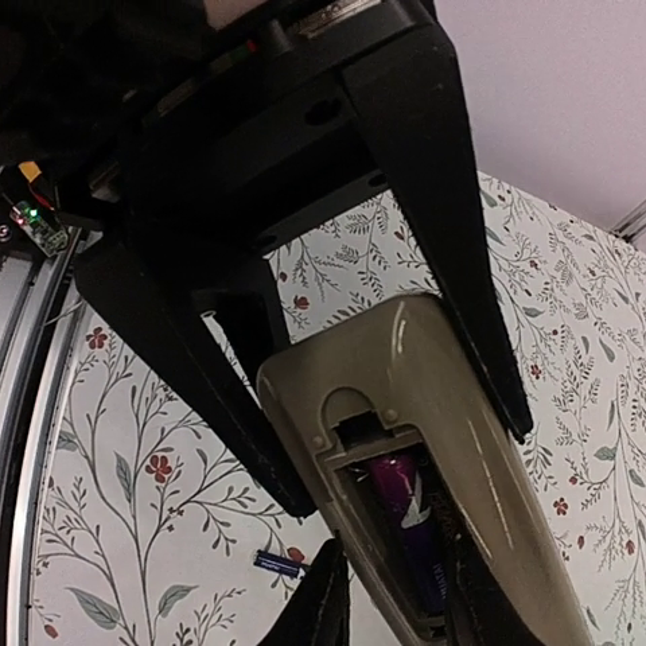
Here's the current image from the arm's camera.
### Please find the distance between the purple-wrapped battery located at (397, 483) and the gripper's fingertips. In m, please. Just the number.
0.019

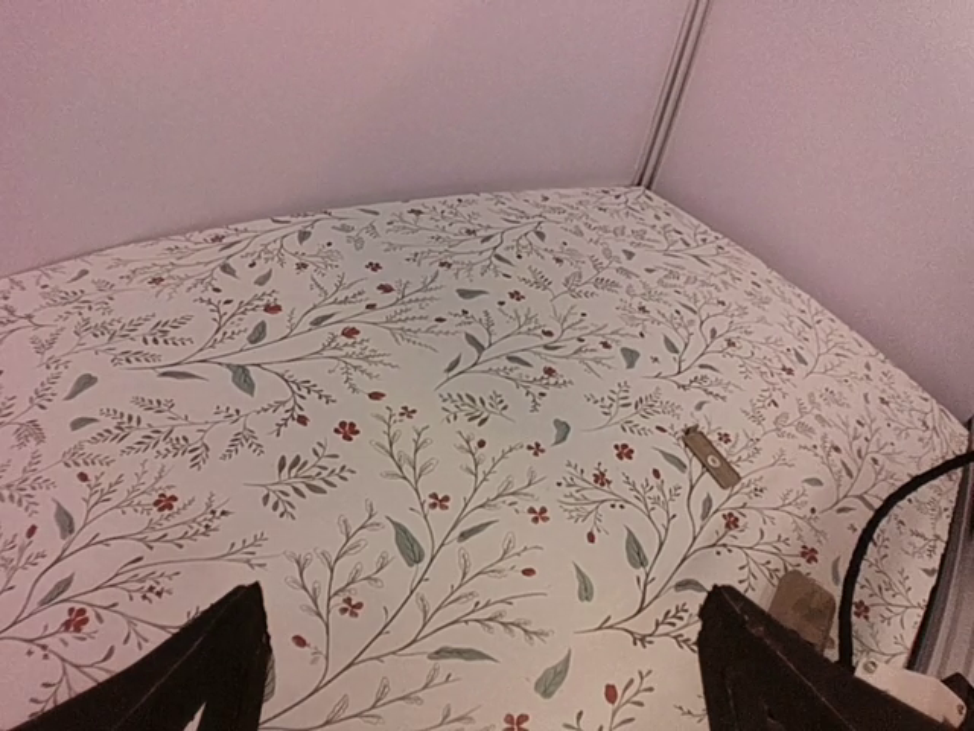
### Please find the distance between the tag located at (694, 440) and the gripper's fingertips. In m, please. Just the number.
0.341

